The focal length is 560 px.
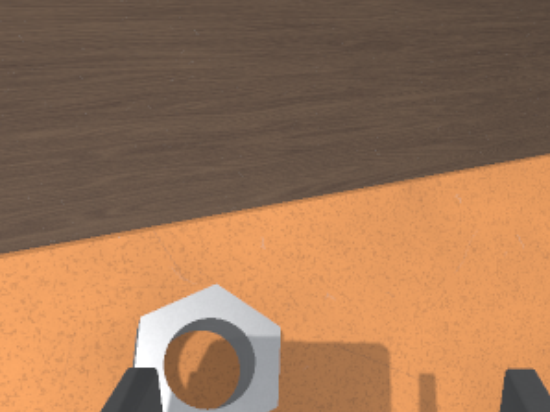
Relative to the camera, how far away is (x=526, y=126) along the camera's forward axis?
1206 mm

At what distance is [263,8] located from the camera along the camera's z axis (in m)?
1.114

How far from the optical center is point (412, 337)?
0.193 m

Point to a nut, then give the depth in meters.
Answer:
(244, 340), 0.162 meters

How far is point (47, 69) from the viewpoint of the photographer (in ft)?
3.111

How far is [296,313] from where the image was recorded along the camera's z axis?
0.185 metres

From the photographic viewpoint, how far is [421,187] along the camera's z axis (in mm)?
218

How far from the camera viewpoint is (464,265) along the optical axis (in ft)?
0.690

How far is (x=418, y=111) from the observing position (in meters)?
1.132
